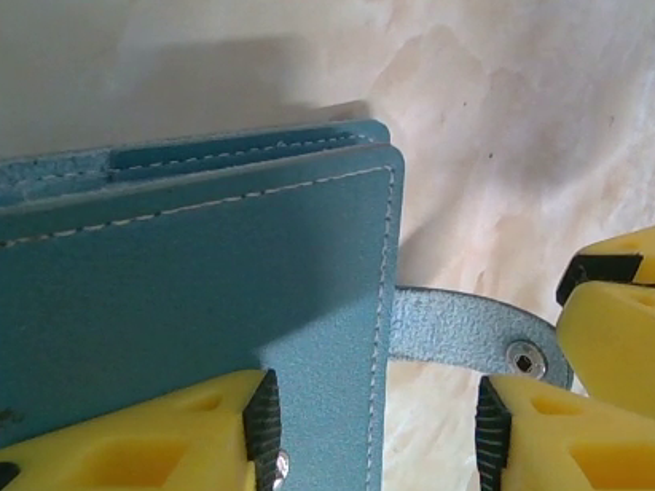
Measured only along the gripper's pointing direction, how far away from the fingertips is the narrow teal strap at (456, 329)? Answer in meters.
0.045 meters or so.

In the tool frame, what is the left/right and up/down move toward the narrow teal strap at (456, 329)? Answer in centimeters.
Move 1.8 centimeters to the right and 2.4 centimeters down.

